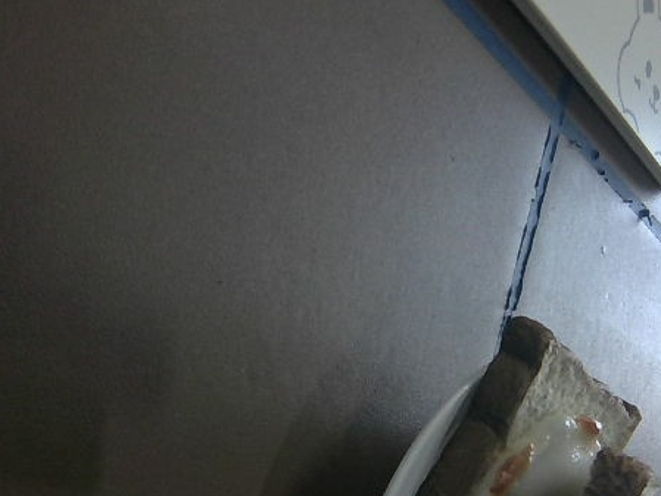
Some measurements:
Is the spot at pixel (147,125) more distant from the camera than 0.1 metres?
Yes
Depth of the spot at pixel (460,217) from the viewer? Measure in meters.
Estimated at 0.28 metres.
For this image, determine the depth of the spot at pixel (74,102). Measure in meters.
0.17 metres from the camera.
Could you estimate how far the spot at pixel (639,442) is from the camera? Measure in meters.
The spot at pixel (639,442) sits about 0.43 metres away.
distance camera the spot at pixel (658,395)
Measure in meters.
It's 0.45 metres away.
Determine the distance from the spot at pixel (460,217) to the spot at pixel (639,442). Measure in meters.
I get 0.25 metres.
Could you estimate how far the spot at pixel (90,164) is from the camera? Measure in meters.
Roughly 0.18 metres.
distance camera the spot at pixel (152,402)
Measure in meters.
Roughly 0.19 metres from the viewpoint.
